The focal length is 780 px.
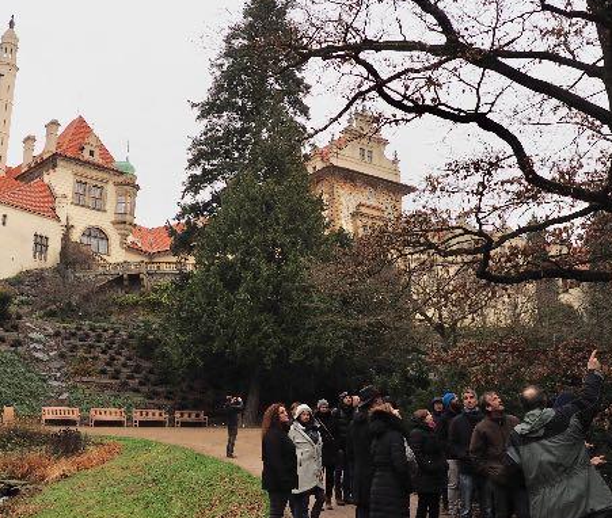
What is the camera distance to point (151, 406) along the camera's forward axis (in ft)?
90.1

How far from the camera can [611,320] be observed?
23.7 m

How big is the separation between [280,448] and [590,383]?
3.53 metres

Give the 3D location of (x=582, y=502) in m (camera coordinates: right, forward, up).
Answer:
(2.15, 6.29, -1.90)

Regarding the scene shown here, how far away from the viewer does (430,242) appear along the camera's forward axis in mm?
10838

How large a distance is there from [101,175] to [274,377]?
31781 millimetres

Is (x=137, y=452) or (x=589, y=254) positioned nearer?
(x=589, y=254)

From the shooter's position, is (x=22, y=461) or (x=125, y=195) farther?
(x=125, y=195)

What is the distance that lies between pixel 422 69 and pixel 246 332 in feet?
55.9

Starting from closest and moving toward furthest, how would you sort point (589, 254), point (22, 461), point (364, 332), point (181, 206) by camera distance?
point (589, 254) < point (22, 461) < point (364, 332) < point (181, 206)

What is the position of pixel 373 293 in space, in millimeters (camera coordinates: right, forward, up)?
(2112, 24805, -1084)

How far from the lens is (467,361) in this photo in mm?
10755

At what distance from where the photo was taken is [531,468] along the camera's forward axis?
6560 millimetres

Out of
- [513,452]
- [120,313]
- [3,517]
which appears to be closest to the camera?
[513,452]

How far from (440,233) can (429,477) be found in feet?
10.7

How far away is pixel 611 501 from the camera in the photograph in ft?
20.7

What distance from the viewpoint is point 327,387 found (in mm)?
28243

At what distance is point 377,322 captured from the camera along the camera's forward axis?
24680mm

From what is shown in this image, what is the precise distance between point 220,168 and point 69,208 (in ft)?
75.2

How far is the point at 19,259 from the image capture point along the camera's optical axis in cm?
4824

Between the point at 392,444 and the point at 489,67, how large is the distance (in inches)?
208

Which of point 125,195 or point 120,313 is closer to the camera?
point 120,313

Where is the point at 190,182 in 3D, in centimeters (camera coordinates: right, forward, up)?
(-503, 3375, 334)
